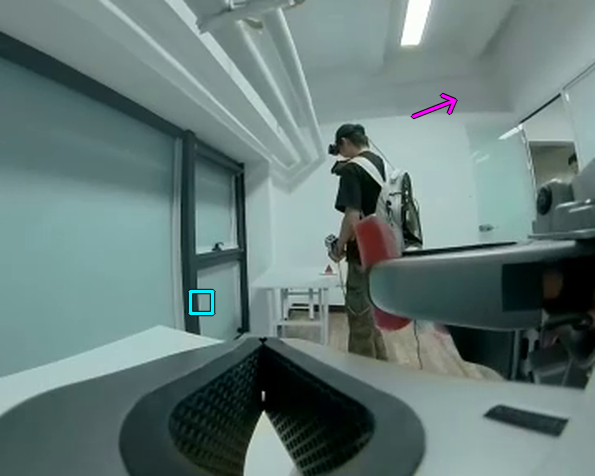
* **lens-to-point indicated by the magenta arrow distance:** 2794 millimetres
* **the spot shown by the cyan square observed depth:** 1734 millimetres
